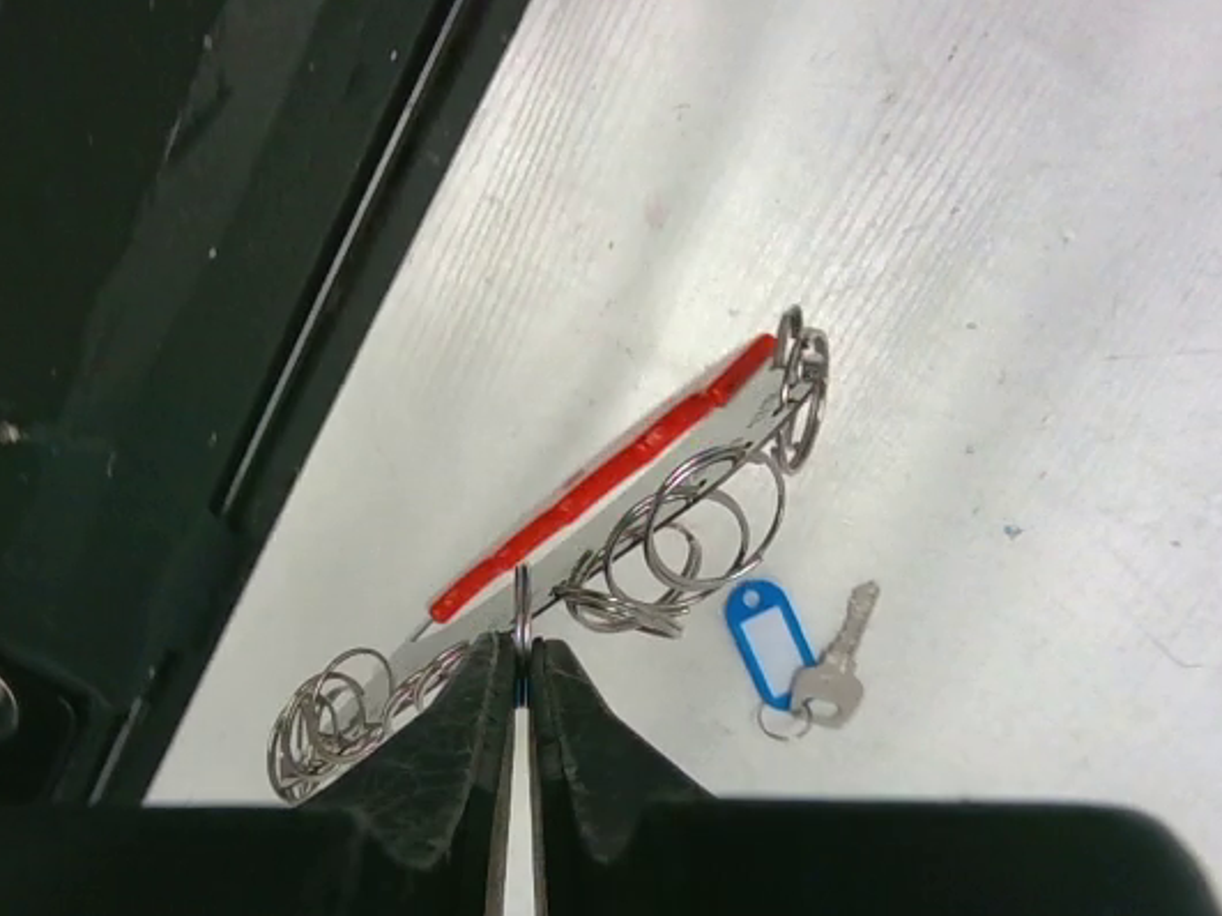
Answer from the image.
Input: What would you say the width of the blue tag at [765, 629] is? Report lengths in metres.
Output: 0.023 metres.
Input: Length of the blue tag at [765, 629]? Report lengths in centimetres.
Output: 3.9 centimetres.
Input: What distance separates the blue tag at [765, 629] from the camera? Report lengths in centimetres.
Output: 31.1 centimetres.
